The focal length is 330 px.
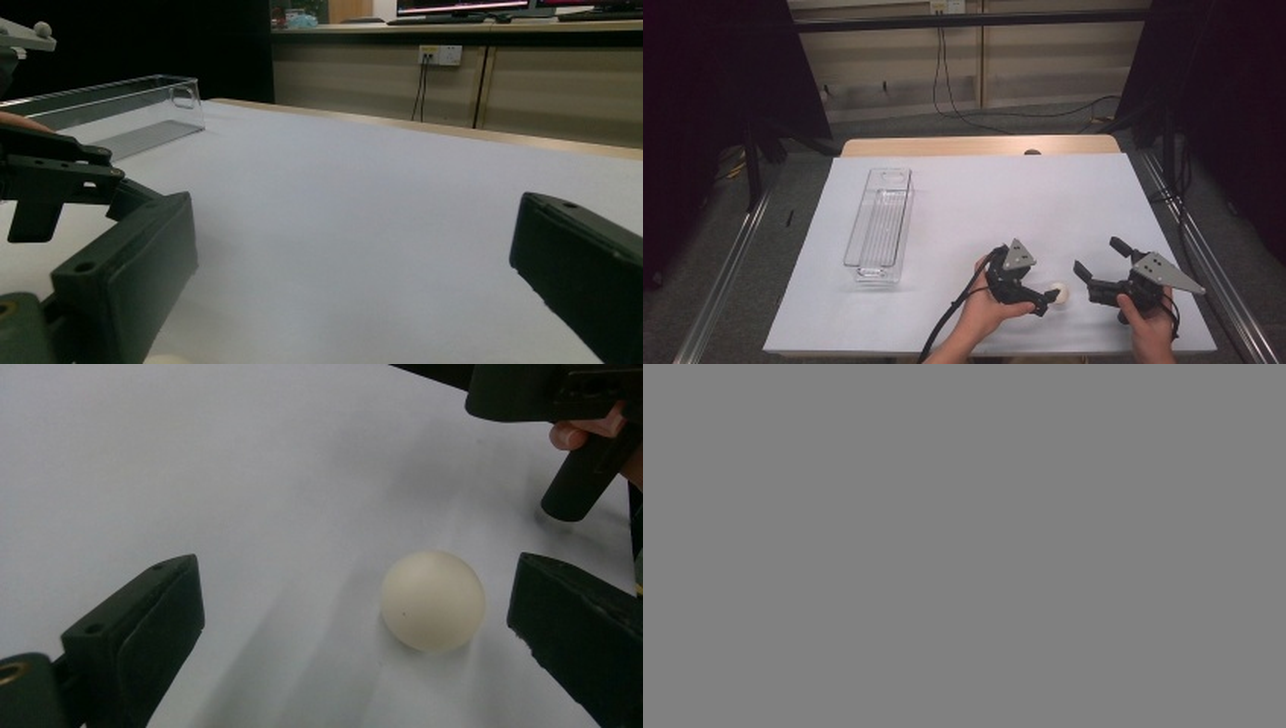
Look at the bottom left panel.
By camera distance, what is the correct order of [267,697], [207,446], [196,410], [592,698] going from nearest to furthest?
[592,698] < [267,697] < [207,446] < [196,410]

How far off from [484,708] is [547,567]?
8.0cm

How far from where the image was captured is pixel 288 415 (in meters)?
0.25

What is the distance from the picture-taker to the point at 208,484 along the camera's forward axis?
189 millimetres

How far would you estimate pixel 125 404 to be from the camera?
228 millimetres

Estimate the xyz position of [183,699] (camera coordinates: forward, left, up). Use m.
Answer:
(0.118, 0.050, -0.055)

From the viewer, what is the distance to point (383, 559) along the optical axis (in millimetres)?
173

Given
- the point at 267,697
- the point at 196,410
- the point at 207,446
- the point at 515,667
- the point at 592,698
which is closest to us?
the point at 592,698

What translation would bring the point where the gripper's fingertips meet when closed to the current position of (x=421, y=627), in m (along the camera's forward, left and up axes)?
(0.005, -0.027, -0.022)

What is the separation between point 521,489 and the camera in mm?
231

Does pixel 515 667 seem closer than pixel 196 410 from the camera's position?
Yes

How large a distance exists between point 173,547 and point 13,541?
0.07m

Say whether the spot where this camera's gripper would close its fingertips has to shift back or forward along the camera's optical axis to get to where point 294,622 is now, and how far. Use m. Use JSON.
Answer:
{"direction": "forward", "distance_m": 0.030}

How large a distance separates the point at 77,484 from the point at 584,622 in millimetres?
220

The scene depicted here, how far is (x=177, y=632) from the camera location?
77mm

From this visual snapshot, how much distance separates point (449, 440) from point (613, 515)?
124mm

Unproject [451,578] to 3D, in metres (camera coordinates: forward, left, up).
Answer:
(0.121, -0.048, -0.012)

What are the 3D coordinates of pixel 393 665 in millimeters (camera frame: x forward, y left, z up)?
(138, -30, -50)

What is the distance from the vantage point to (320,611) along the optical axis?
149 millimetres

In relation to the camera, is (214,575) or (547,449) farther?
(547,449)

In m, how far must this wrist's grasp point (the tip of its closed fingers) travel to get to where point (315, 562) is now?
0.05

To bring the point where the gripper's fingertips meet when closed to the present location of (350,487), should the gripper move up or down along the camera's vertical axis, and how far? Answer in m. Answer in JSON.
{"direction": "up", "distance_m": 0.044}

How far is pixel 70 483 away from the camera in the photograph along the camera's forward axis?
17.5 centimetres

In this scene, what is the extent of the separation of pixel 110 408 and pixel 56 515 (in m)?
0.10

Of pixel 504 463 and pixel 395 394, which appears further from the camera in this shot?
pixel 395 394

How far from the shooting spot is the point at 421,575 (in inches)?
4.83

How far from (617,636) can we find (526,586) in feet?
0.08
